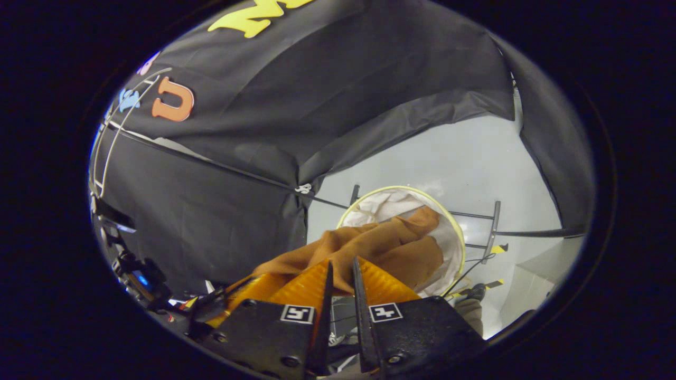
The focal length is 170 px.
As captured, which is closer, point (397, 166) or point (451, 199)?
point (451, 199)

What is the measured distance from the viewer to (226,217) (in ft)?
3.133

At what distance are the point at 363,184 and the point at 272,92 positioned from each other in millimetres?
827

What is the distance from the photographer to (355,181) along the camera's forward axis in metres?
1.169

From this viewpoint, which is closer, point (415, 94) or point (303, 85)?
point (303, 85)

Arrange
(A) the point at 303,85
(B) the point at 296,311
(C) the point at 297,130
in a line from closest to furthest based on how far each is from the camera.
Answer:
(B) the point at 296,311
(A) the point at 303,85
(C) the point at 297,130

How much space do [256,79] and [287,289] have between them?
0.741m

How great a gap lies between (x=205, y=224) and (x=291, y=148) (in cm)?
81.5

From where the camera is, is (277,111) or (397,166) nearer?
(277,111)

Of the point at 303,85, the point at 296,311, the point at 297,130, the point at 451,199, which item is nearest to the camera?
the point at 296,311

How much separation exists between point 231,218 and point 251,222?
0.154 meters

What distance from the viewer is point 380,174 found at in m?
1.017

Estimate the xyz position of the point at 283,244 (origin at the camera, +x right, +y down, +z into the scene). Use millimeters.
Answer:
(-459, 467, 1290)

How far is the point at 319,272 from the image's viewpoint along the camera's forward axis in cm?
11.9

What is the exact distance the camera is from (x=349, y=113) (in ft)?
2.678

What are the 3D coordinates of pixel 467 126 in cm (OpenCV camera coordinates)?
(66.9, -39.9, 62.7)

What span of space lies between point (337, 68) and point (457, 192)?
0.815 m

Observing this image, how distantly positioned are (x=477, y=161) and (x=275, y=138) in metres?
1.083

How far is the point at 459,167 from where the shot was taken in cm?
66.4

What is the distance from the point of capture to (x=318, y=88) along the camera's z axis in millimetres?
600

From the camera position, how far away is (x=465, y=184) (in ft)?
2.083

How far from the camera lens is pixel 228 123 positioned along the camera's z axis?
2.084ft

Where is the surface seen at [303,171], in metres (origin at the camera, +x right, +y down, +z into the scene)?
(-0.286, -0.204, 1.327)
